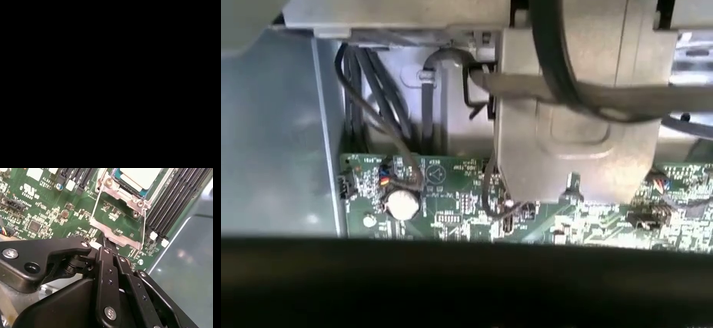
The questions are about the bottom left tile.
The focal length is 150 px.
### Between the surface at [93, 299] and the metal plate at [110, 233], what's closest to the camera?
surface at [93, 299]

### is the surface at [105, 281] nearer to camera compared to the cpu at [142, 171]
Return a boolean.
True

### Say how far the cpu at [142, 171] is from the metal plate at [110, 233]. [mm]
78

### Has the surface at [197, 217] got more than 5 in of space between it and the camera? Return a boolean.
True

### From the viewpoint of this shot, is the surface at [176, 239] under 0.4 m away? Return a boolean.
True

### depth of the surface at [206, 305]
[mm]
134

